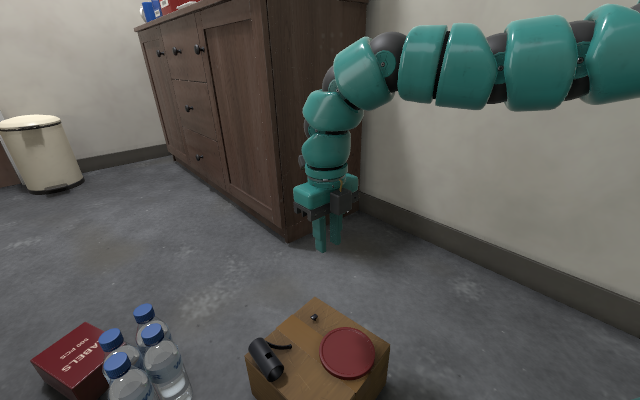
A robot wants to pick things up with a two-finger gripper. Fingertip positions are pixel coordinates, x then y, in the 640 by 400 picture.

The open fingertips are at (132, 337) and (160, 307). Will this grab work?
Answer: Yes

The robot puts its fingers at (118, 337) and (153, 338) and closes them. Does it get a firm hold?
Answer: No

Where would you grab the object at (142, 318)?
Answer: [[131, 329], [161, 314]]

